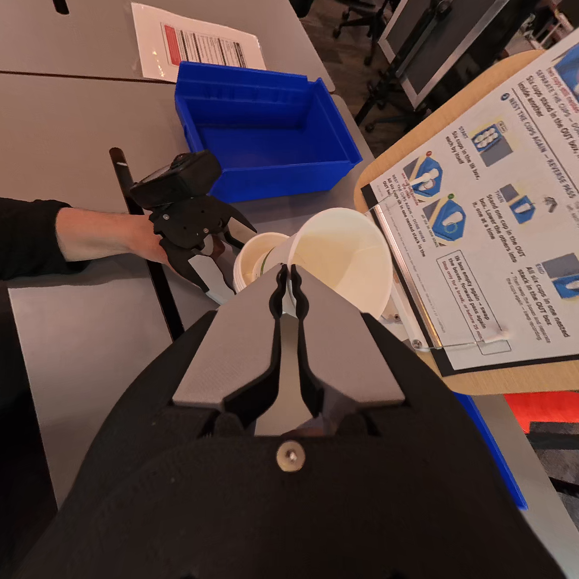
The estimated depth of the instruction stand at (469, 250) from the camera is 28.6cm.
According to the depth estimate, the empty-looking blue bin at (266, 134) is 54.5cm from the camera.
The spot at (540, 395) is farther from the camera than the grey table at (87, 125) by 100.0cm.
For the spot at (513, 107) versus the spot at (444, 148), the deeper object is the spot at (444, 148).
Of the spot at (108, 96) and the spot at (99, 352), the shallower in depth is the spot at (99, 352).
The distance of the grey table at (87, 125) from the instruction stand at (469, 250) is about 61.4cm.
